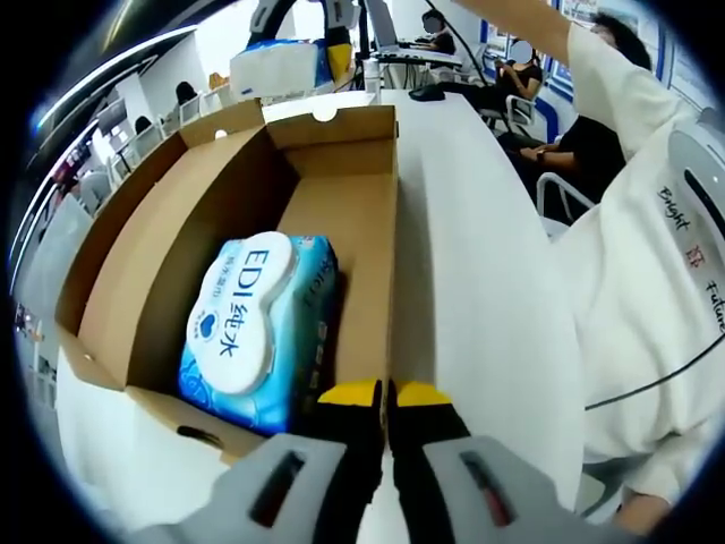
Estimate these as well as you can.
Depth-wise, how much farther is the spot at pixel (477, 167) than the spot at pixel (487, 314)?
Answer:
Looks like 11.5 centimetres.
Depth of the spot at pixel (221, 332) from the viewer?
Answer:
I'd estimate 11.7 centimetres.
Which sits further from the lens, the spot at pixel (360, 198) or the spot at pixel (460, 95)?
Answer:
It's the spot at pixel (460, 95).
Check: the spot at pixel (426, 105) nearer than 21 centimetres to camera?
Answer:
nope
